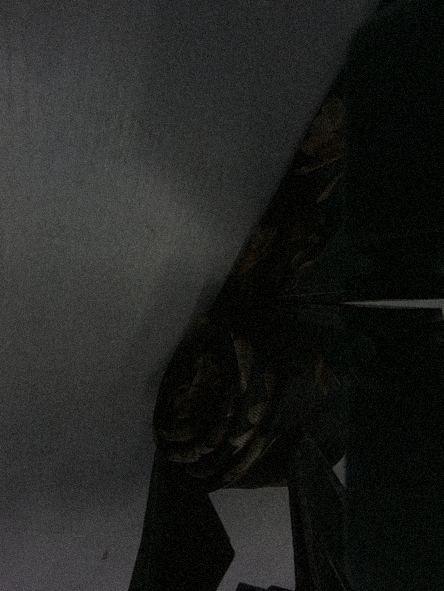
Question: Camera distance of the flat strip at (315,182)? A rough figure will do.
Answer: Around 14 centimetres.

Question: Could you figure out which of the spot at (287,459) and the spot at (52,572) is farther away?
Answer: Looks like the spot at (52,572).

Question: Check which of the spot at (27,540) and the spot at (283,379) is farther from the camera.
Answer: Probably the spot at (27,540).

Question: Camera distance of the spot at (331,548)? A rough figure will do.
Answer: The depth is 13 centimetres.

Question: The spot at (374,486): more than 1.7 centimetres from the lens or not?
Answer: yes

